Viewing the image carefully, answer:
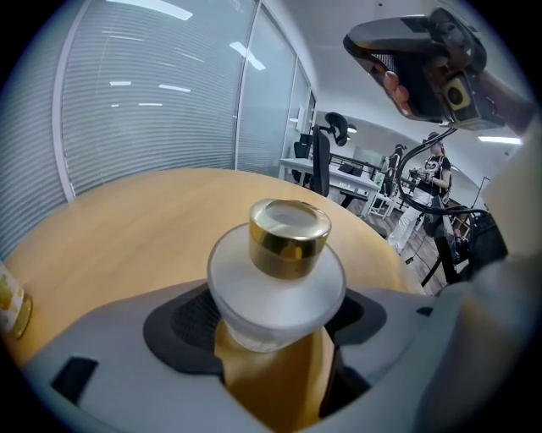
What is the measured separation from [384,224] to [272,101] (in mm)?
2994

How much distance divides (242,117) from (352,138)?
401.7 cm

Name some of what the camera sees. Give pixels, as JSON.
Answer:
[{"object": "small container", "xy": [279, 271]}]

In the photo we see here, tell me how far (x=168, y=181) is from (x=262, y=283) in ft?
1.53

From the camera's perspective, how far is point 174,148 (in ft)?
1.83

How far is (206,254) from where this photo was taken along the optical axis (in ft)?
0.45

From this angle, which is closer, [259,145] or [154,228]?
[154,228]

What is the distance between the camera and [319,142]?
539mm

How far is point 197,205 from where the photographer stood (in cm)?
23.8

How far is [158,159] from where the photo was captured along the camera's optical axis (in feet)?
1.66

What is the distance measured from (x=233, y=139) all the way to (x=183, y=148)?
0.45m

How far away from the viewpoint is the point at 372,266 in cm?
14.9

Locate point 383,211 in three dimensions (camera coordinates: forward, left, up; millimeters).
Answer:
(2729, -3001, 137)

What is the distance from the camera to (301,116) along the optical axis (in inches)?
82.29

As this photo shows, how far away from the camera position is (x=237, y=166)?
110.1 cm

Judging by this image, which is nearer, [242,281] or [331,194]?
[242,281]

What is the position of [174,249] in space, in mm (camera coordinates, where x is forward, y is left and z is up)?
(134, 118, -41)

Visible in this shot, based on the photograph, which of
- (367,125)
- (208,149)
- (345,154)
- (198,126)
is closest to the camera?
(198,126)
